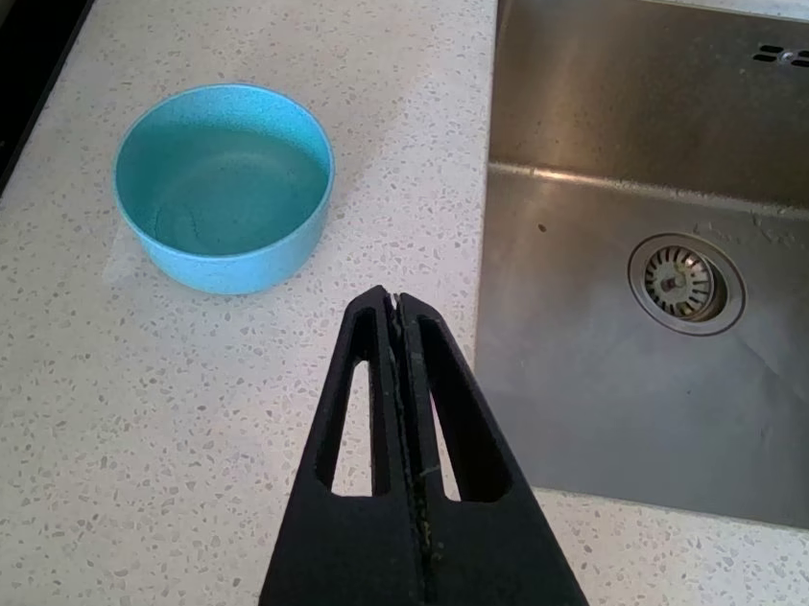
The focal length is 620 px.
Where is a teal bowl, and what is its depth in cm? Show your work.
Pixel: (223, 162)
Edge pixels: (200, 290), (241, 84)
Apparent span = sqrt((241 - 200)**2 + (290 - 84)**2) = 210 px
Real span ~ 11.1 cm
Depth = focal length * real span / apparent span = 620 * 11.1 / 210 = 32.8 cm
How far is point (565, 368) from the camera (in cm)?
44.5
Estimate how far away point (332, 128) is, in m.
0.374
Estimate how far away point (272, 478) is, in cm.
28.7
